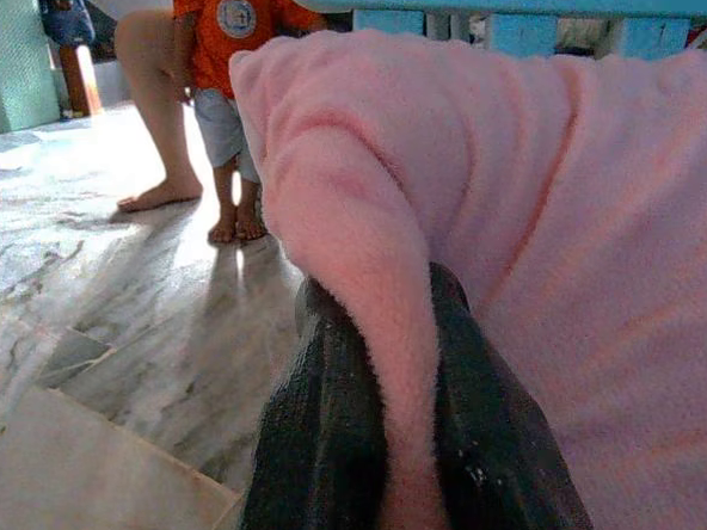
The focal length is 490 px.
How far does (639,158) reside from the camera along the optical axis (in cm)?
11.3

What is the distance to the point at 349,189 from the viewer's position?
74mm

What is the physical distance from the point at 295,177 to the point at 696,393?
0.082 meters

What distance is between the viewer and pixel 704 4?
0.313m

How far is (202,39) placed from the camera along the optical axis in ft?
3.334

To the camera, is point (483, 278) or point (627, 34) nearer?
point (483, 278)

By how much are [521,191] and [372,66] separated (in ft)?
0.142

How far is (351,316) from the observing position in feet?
0.212

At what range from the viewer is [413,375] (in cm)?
6.0

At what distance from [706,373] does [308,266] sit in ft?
0.253

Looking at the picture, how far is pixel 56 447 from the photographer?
0.584m

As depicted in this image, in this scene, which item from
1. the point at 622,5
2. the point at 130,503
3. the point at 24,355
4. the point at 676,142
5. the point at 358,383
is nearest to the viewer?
the point at 358,383

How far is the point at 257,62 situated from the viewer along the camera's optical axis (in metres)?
0.141

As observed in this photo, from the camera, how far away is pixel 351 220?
0.068 metres

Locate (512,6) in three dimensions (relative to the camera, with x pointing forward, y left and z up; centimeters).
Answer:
(30.9, -10.3, 16.7)

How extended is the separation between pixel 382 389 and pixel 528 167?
0.235 feet

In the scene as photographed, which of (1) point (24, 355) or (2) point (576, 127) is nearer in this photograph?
(2) point (576, 127)

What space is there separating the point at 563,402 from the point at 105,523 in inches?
22.15

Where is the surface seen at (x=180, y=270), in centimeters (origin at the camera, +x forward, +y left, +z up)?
(96.0, 34.4, -1.2)

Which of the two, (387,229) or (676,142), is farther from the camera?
(676,142)

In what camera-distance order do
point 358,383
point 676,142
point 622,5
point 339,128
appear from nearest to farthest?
point 358,383, point 339,128, point 676,142, point 622,5

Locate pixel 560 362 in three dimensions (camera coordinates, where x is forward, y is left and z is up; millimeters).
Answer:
(95, -41, -19)

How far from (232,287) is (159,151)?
1.586 ft
